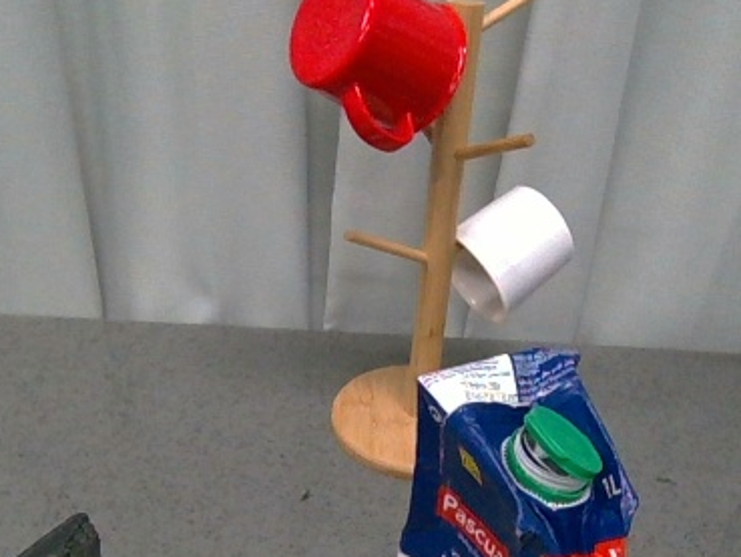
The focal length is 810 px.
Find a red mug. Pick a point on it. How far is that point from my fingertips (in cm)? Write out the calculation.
Where the fingertips would meet: pixel (435, 545), depth ≈ 10.2 cm
Red mug: pixel (376, 45), depth ≈ 38.9 cm
Forward = object depth - fingertip depth = 38.9 - 10.2 = 28.7 cm
Right of the fingertips ≈ 0.1 cm
Down from the fingertips ≈ -19.1 cm
Total distance = sqrt(forward^2 + right^2 + down^2) = sqrt(28.7^2 + 0.1^2 + (-19.1)^2) = 34.5 cm
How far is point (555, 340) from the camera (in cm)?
71.4
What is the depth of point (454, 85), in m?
0.424
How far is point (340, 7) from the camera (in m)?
0.394
